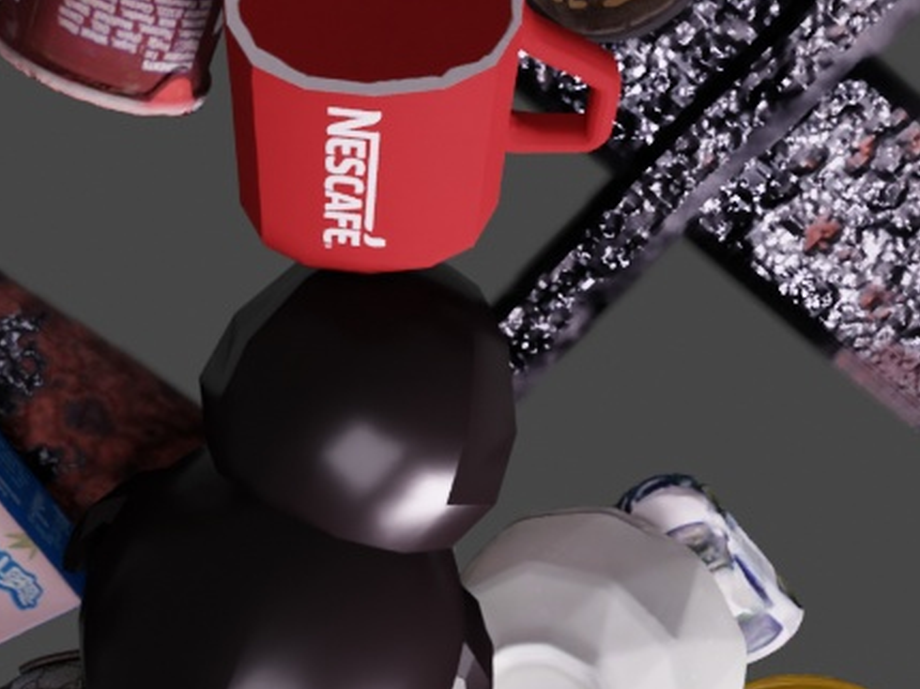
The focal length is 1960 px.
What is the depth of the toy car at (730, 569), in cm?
73.4
